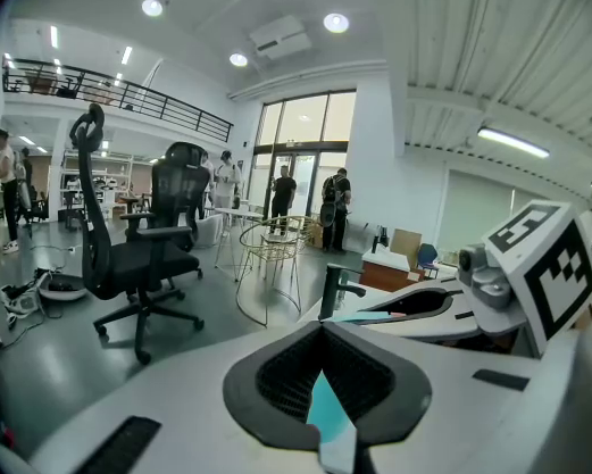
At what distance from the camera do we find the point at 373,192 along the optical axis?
11.474ft

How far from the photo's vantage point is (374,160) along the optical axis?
3.41 metres

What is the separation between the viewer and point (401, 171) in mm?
3156

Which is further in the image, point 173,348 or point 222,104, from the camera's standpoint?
point 222,104

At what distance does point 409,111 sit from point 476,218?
2691 millimetres

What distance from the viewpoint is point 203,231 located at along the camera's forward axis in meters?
2.40

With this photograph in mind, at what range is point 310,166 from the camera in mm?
4559

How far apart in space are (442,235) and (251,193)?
18.288 ft

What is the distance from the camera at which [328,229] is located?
3.49 m

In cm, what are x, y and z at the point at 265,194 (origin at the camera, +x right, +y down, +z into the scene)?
(-98.5, -133.5, 537.6)

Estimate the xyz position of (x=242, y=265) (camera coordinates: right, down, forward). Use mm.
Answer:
(-658, 346, 2067)

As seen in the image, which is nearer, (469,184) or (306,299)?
(306,299)

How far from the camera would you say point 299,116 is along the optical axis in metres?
4.64

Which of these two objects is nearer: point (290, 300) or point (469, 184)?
point (290, 300)

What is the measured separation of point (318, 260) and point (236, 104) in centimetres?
655.1

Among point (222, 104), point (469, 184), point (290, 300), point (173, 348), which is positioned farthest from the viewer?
point (222, 104)

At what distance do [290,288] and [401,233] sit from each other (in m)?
2.89

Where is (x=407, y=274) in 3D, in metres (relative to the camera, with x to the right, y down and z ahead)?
(0.871, 0.298, 1.160)

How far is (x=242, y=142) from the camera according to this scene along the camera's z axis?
537.0 cm

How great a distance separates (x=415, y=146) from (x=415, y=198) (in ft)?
3.88

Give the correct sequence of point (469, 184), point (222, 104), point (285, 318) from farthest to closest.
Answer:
point (222, 104)
point (469, 184)
point (285, 318)

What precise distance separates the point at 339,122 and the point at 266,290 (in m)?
4.57

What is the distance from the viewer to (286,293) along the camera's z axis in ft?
5.18
